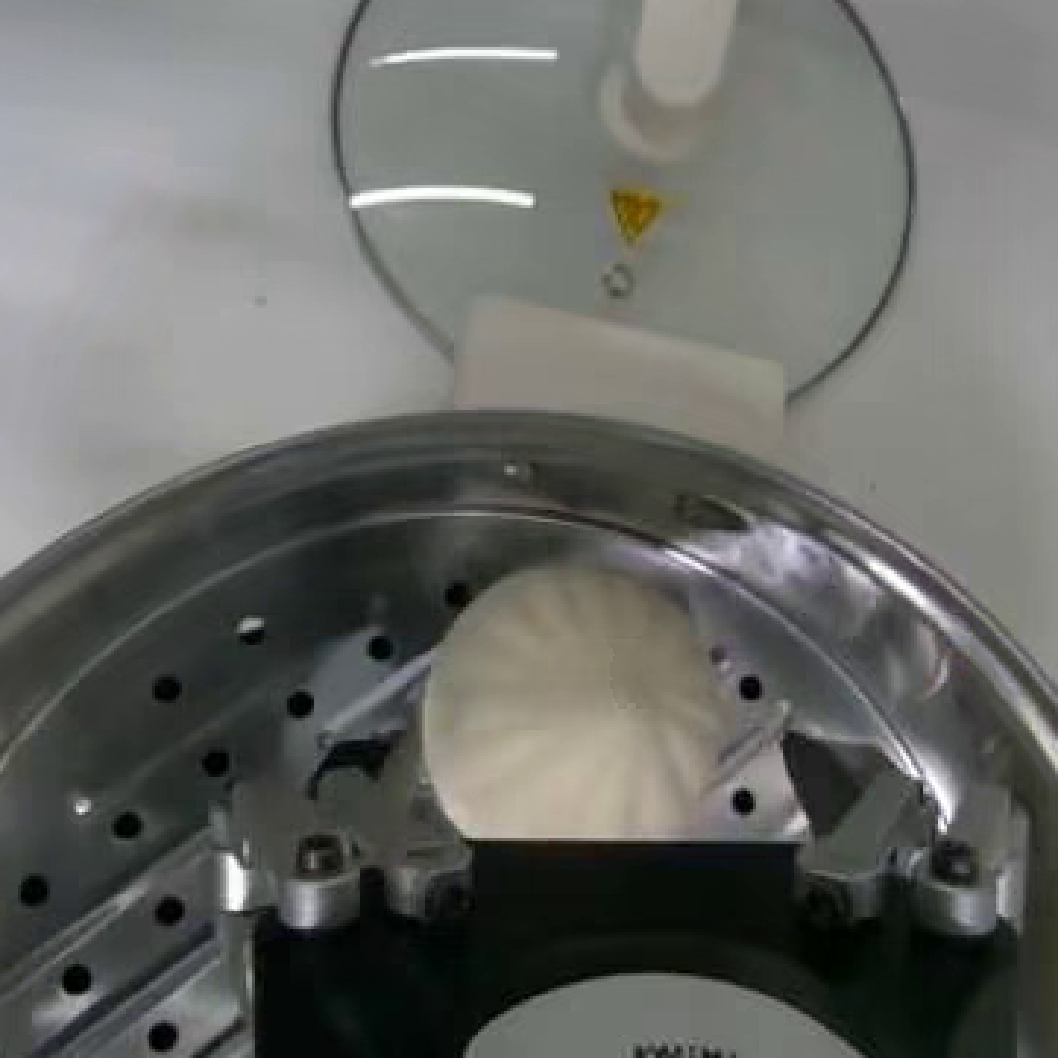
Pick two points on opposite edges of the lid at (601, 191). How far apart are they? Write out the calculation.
Physical size ≈ 28.6 cm
Opposite edges: (344, 191), (912, 191)
Size in pixels = 912 − 344 = 568 px
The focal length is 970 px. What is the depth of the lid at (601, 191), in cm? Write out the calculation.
Depth = focal length × physical size ÷ size in pixels = 970 × 28.6 ÷ 568 = 48.8 cm
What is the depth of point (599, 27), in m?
0.49
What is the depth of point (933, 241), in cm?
49.4
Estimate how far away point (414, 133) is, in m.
0.46
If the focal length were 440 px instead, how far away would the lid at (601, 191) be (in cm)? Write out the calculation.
Depth = focal length × physical size ÷ size in pixels = 440 × 28.6 ÷ 568 = 22.2 cm
